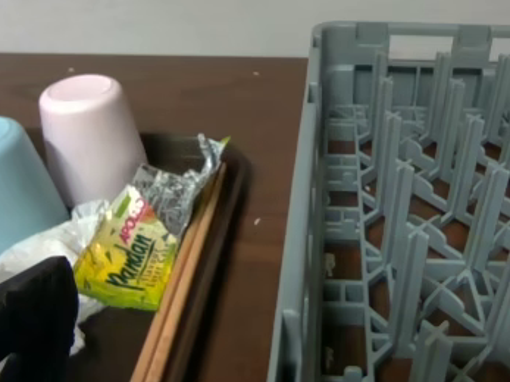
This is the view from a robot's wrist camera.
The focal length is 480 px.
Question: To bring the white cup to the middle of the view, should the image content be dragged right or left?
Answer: right

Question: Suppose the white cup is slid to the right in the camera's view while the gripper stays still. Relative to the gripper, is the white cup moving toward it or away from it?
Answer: toward it

